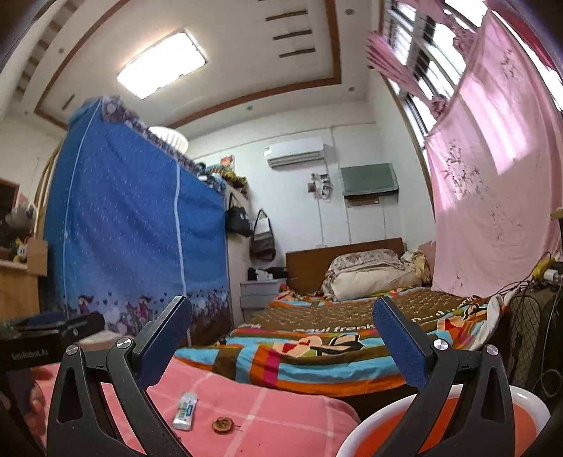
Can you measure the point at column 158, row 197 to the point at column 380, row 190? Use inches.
92.1 inches

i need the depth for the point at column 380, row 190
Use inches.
93.8 inches

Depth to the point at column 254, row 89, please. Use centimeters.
262.7 centimeters

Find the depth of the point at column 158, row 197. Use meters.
1.152 meters

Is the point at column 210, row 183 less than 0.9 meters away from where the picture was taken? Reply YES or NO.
NO

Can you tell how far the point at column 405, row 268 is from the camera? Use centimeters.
174.4 centimeters

